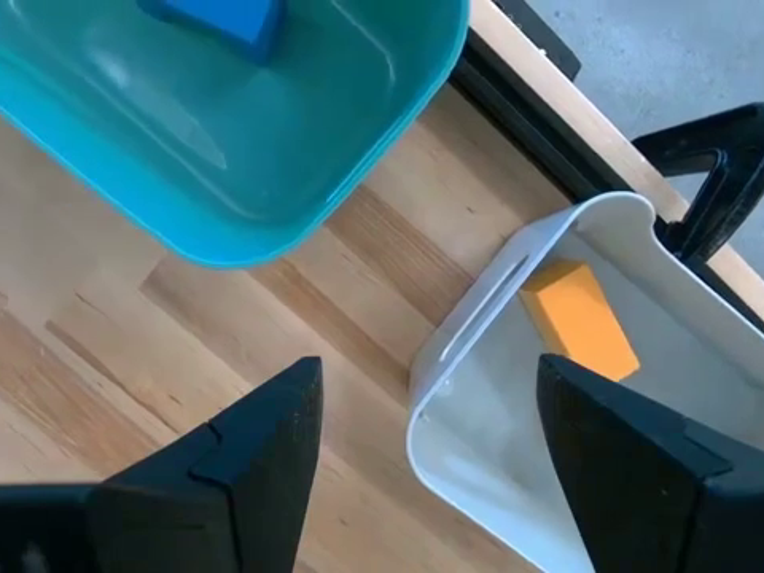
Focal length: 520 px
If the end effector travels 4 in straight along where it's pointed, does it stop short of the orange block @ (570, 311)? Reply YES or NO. YES
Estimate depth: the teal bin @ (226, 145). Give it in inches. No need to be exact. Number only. 10
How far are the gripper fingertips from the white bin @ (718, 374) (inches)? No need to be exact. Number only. 10
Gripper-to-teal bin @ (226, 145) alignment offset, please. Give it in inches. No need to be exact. left by 4 / up by 1
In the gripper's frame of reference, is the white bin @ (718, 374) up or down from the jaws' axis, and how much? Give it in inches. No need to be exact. down by 4
